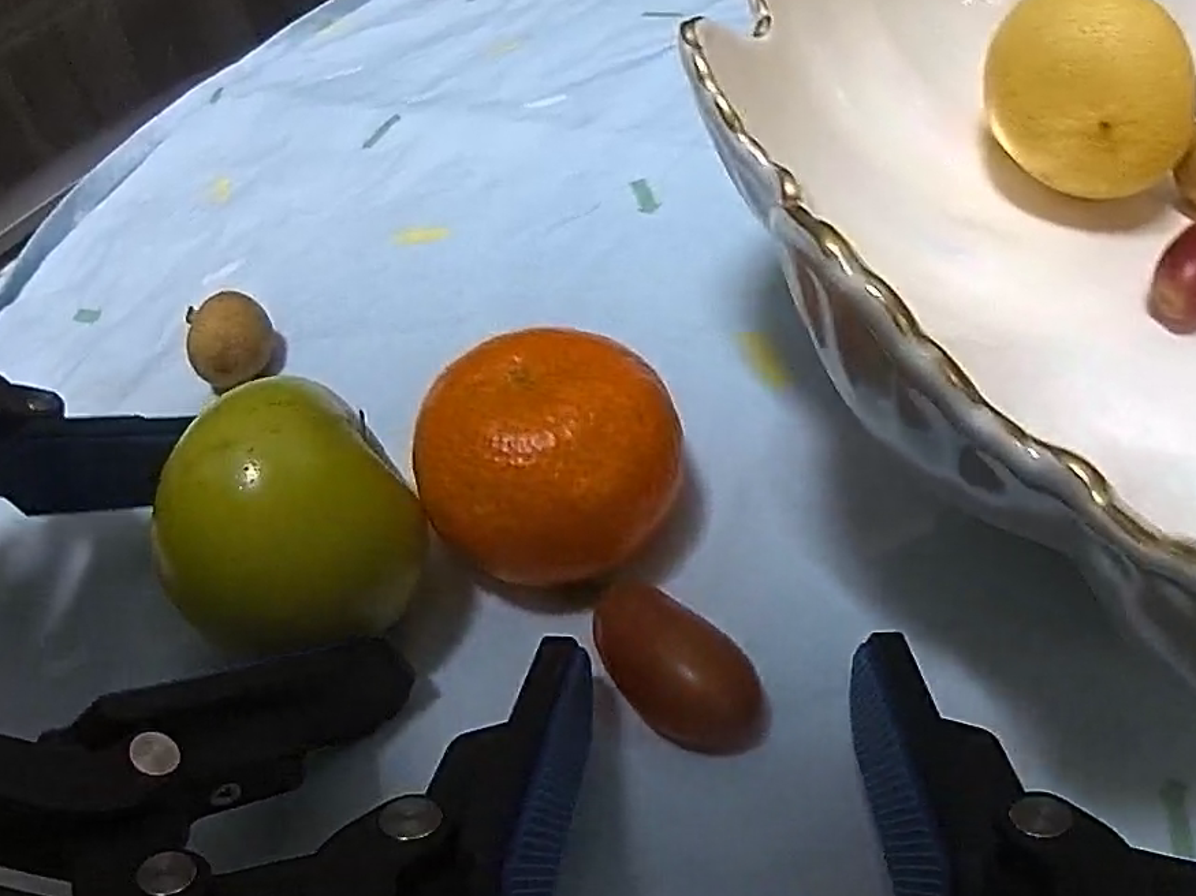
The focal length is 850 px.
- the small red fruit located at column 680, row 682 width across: 1.8 cm
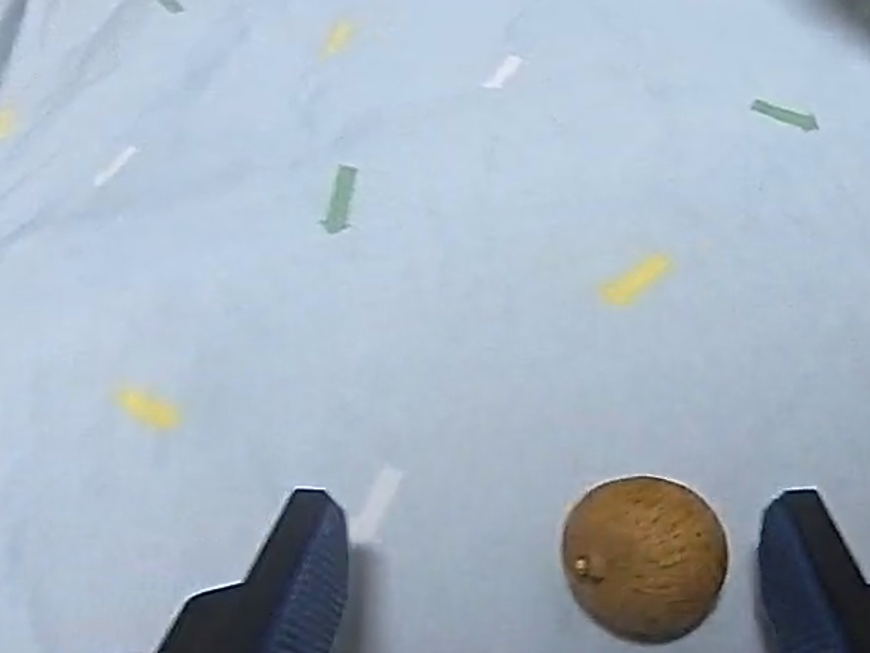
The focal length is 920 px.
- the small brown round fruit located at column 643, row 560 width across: 2.3 cm
